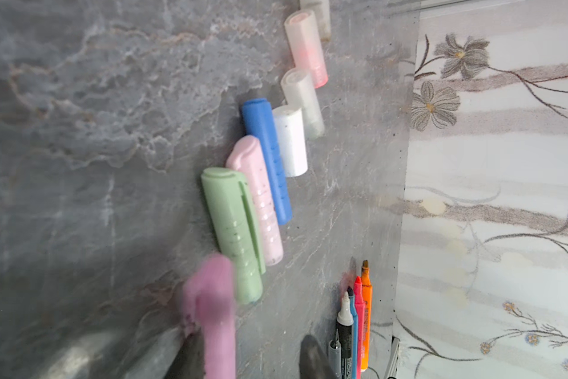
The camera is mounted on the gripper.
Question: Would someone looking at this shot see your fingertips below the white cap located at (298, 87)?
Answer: yes

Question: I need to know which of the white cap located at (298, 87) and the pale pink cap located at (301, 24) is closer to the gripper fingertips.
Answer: the white cap

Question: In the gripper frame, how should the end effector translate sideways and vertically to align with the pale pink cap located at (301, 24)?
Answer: 0.025 m to the right, then 0.084 m up

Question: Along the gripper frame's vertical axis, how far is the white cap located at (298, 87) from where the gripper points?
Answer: 0.058 m up

